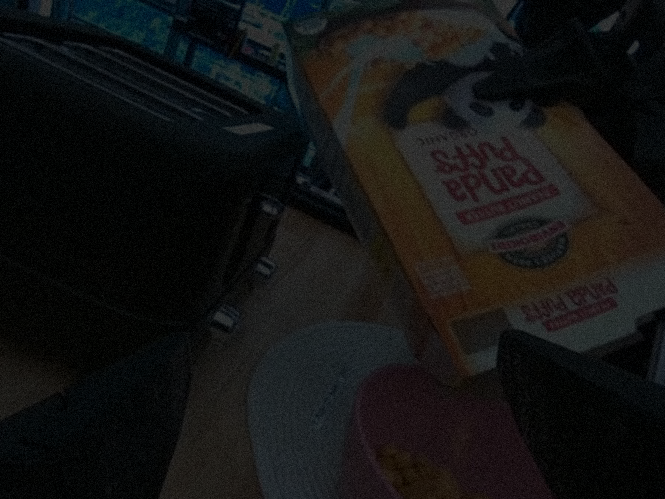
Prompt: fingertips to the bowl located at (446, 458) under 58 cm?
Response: Yep.

